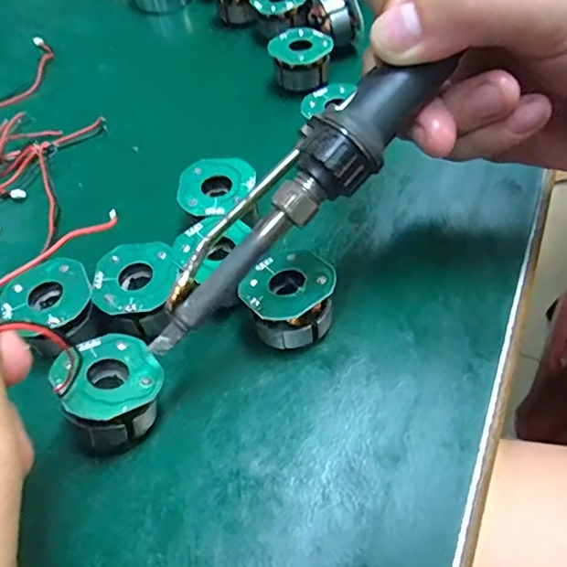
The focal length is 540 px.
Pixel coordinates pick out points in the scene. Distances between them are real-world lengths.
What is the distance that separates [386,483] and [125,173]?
0.183 metres

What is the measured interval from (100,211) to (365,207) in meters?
0.119

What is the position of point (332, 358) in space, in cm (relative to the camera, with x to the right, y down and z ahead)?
(1.7, 2.6, 18.6)

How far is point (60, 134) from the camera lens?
0.275 metres

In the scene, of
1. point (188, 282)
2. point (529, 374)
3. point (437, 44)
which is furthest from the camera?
point (529, 374)

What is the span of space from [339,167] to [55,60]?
25.4 centimetres

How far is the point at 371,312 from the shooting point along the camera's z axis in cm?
19.7

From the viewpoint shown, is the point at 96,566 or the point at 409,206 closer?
the point at 96,566

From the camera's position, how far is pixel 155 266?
19.1cm

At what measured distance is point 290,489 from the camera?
0.160m

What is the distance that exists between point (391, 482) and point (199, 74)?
0.797ft

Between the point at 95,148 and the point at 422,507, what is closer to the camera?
the point at 422,507

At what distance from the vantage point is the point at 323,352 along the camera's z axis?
0.615ft

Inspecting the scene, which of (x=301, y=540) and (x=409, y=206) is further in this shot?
(x=409, y=206)

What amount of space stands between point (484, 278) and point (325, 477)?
0.315ft

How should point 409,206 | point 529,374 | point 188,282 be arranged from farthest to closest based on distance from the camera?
point 529,374 > point 409,206 > point 188,282

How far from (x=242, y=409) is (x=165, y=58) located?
238mm

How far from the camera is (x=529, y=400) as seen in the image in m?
0.903

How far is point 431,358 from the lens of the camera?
18.3 cm

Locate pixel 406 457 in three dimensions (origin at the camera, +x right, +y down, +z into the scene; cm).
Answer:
(3.7, 5.3, 16.2)

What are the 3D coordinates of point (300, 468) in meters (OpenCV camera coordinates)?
(0.005, 0.057, 0.164)

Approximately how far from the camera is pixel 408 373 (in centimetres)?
18.0

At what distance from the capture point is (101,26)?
346 mm
